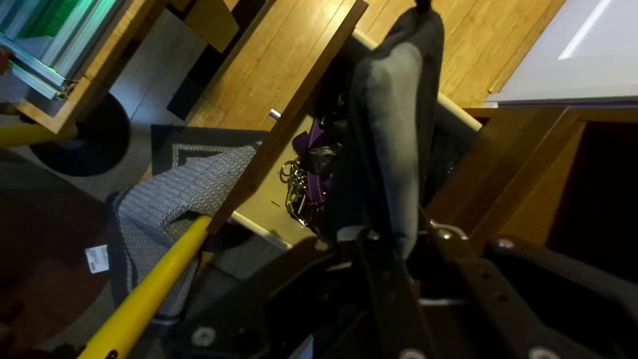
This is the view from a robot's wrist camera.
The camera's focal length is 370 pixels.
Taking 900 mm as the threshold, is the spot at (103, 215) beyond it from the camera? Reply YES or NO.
YES
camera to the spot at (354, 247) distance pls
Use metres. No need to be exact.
~0.13 m
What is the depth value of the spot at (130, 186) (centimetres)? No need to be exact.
~142 cm
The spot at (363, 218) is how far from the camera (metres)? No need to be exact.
~0.14 m
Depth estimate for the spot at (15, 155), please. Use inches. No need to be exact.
~54 in
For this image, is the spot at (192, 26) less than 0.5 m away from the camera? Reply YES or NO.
NO
